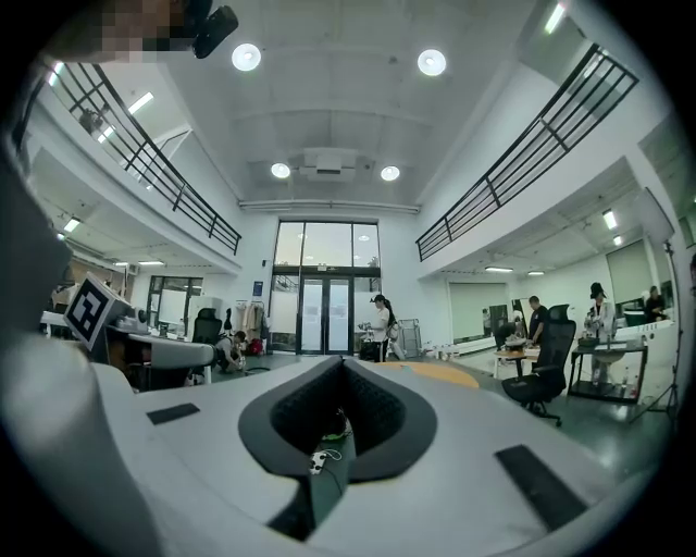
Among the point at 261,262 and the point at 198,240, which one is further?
the point at 261,262

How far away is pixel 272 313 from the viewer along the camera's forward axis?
4.534 metres

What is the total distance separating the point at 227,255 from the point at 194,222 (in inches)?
48.96

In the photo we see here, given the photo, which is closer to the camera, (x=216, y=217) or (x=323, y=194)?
(x=216, y=217)

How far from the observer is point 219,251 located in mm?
3446

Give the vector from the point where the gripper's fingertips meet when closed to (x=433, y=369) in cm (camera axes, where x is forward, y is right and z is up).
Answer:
(98.0, 71.3, -68.2)

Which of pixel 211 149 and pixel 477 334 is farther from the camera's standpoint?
pixel 477 334

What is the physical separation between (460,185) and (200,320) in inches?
213.40

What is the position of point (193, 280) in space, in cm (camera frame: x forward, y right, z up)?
(444.2, -513.5, -15.4)

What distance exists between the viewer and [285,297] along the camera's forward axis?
15.333 ft

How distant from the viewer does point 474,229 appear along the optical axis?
2.494 m

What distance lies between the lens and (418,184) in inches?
175.93

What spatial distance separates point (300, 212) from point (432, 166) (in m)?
4.088

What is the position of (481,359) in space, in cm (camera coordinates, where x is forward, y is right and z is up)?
(355.1, 393.8, -239.8)

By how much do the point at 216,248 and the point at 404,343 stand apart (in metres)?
5.440

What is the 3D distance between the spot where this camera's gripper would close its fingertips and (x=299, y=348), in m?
4.855

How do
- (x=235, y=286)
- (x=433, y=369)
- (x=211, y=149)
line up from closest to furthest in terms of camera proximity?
(x=433, y=369), (x=211, y=149), (x=235, y=286)

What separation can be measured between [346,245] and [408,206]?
2.450 meters

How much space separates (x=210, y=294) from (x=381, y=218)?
5.949 metres

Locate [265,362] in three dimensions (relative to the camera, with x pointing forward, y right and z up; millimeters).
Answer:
(3195, -1717, -1939)

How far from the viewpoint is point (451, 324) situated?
4.470m

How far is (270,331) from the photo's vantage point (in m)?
4.395

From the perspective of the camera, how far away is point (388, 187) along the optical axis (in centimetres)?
520.6

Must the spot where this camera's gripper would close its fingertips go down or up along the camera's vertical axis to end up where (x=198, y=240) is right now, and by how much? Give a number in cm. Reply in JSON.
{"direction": "up", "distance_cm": 79.2}

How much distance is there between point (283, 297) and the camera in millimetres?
4669

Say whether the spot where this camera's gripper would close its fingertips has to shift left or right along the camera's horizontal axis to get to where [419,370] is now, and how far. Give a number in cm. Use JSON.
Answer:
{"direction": "right", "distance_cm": 59.1}

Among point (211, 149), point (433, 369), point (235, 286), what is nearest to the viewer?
point (433, 369)
